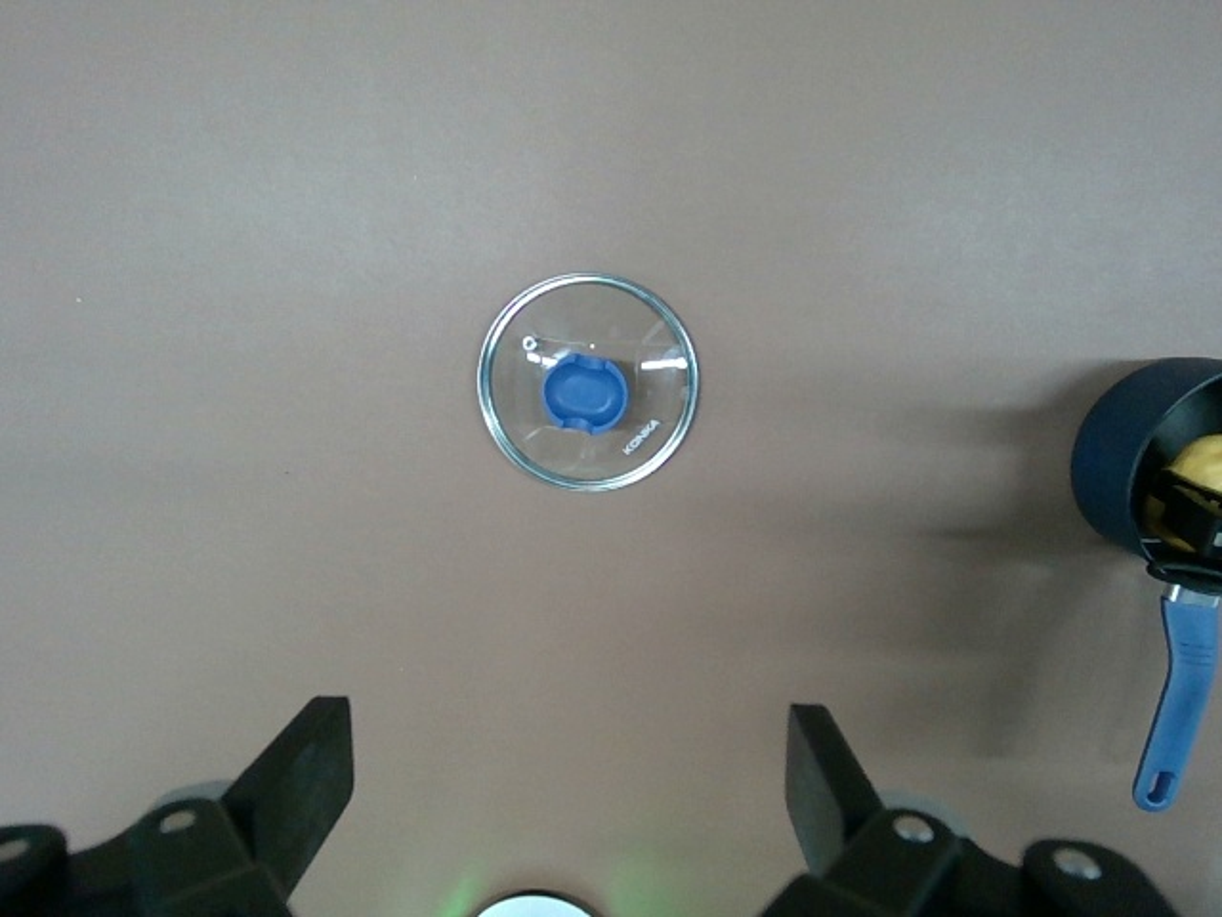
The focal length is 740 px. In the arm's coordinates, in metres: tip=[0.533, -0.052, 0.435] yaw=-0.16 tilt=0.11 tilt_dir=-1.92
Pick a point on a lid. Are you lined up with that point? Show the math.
Lid: at (587, 362)
Where the gripper would land: (615, 439)
Offset right in the picture ≈ -0.018 m
Offset up in the picture ≈ 0.065 m
Picture right, in the arm's axes = (cos(yaw), sin(yaw)) = (cos(-0.16), sin(-0.16)) = (0.987, -0.159)
Picture up, in the arm's axes = (-sin(yaw), cos(yaw)) = (0.159, 0.987)
Move = offset right × picture right + offset up × picture up = -0.018 × (0.987, -0.159) + 0.065 × (0.159, 0.987) = (-0.007, 0.067) m
Goal = tip + move = (0.533, -0.052) + (-0.007, 0.067) = (0.526, 0.015) m
Distance to move = √((-0.007)² + 0.067²) = 0.067 m
Lined up (within 0.02 m)? 0.067 ≥ 0.02, so no
